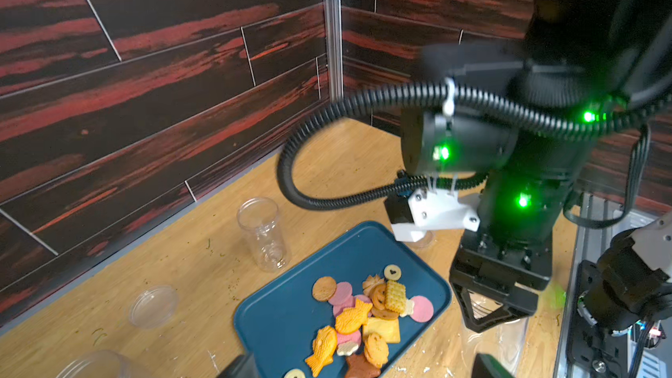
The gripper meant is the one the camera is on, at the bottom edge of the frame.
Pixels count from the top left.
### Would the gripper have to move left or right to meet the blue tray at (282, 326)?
Left.

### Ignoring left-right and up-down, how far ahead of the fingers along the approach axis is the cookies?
23.3 cm.

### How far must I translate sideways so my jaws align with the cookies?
Right by 0.3 cm.

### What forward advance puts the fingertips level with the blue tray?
23.6 cm.

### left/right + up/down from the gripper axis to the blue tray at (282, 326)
Left by 11.8 cm, down by 24.2 cm.

